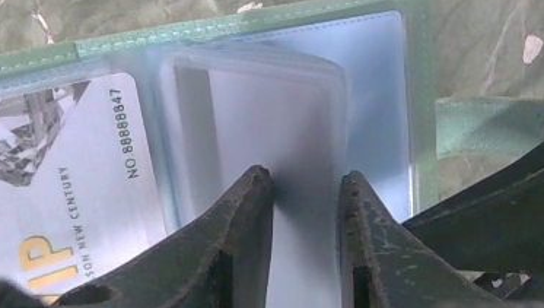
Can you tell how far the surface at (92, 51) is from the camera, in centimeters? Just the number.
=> 16.4
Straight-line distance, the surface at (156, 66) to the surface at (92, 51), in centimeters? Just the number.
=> 1.6
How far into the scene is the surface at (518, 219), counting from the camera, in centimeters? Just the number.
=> 14.8
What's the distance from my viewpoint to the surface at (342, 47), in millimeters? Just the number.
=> 178
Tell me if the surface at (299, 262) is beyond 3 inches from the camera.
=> yes
